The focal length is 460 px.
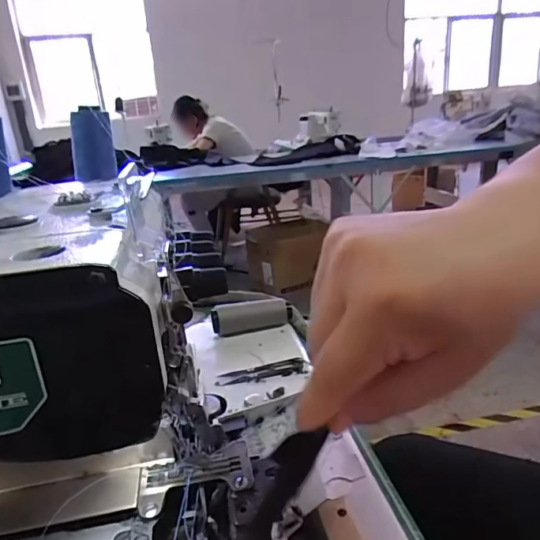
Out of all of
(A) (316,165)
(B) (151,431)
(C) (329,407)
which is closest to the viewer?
(C) (329,407)

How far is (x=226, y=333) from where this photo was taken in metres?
0.64

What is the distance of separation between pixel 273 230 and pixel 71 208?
268.7 cm

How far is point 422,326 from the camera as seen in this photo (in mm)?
164

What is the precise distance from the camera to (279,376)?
53.4 centimetres

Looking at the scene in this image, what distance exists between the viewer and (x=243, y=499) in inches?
9.63

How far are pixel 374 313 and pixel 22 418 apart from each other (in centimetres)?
15.7

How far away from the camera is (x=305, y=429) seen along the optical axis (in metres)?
0.20

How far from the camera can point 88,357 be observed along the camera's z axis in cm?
20.0

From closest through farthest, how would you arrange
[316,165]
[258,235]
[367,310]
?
[367,310]
[316,165]
[258,235]

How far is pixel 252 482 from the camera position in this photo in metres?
0.25

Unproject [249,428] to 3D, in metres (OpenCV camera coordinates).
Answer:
(-0.019, 0.142, 0.414)

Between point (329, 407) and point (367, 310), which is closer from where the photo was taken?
point (367, 310)

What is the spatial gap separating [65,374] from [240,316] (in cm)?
43.9

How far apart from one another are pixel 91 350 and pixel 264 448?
23.8 centimetres

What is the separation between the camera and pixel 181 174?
248.1 centimetres

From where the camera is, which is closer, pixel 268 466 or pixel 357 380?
pixel 357 380

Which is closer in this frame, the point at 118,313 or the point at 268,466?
the point at 118,313

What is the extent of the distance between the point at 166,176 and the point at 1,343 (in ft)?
7.69

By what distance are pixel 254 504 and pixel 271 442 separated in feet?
0.51

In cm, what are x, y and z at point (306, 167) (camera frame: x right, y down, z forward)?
(19.9, -55.3, 250.0)

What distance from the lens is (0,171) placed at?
1.934 ft

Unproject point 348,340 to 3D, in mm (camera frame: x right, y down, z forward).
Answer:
(29, 26, 170)
